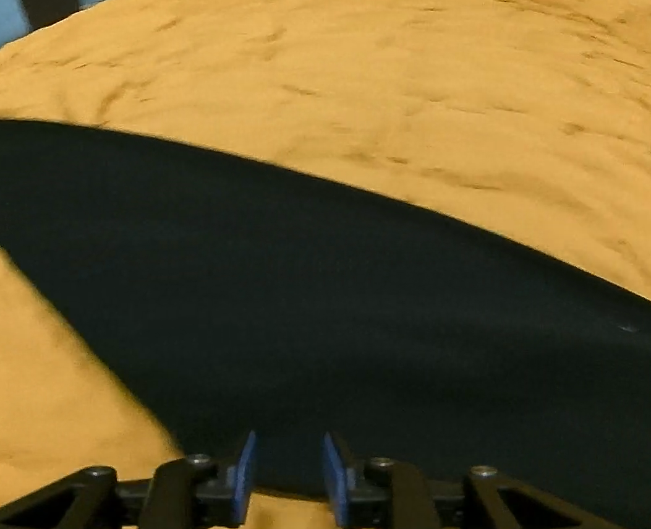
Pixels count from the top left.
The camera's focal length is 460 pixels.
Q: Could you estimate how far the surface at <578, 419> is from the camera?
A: approx. 21.1 cm
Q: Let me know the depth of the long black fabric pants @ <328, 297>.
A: approx. 27.7 cm
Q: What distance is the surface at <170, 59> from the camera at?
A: approx. 59.4 cm
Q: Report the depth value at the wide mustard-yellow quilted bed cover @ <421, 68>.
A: approx. 56.5 cm
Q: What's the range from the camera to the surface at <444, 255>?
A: approx. 30.8 cm
